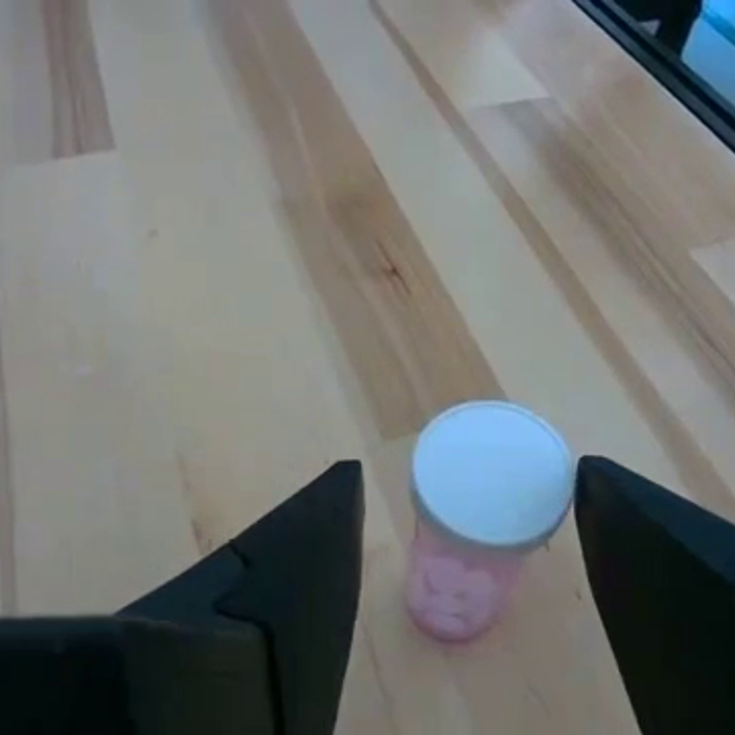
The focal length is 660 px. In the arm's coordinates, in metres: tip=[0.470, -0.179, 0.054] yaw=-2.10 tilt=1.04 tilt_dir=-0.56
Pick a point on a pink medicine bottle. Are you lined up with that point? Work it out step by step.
Pink medicine bottle: pixel (491, 460)
Where the gripper would land if it went straight down: (469, 489)
Error right in the image ≈ 0.002 m
Error up in the image ≈ 0.002 m
Image right, in the arm's axes = (cos(yaw), sin(yaw)) = (cos(-2.10), sin(-2.10)) = (-0.505, -0.863)
Image up, in the arm's axes = (-sin(yaw), cos(yaw)) = (0.863, -0.505)
Move = error right × image right + error up × image up = 0.002 × (-0.505, -0.863) + 0.002 × (0.863, -0.505) = (0.001, -0.003) m
New position = tip + move = (0.470, -0.179) + (0.001, -0.003) = (0.471, -0.182) m
Distance to move = √(0.001² + (-0.003)²) = 0.003 m
Lined up (within 0.02 m)? 0.003 < 0.02, so yes
